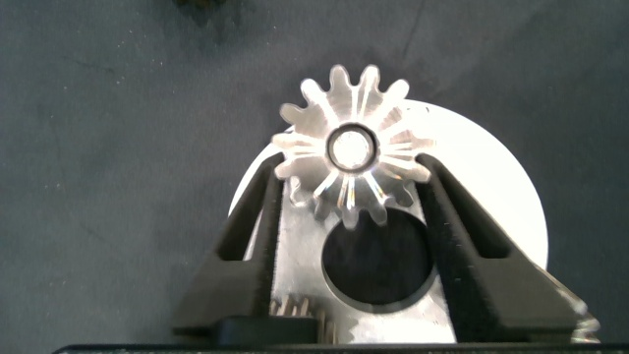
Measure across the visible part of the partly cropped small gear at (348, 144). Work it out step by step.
Actual size ≈ 4.6 cm
Opposite edges: (325, 92), (385, 223)
Size in pixels = √((385 − 325)² + (223 − 92)²) = 144 px
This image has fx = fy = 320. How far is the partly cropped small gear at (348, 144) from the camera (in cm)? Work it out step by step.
Distance = focal length × actual size / size in pixels = 320 × 4.6 / 144 = 10.2 cm
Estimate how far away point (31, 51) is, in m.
0.14
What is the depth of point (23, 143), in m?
0.15
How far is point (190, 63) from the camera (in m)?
0.14
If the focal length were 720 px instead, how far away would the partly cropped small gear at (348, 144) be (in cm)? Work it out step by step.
Distance = focal length × actual size / size in pixels = 720 × 4.6 / 144 = 23.0 cm
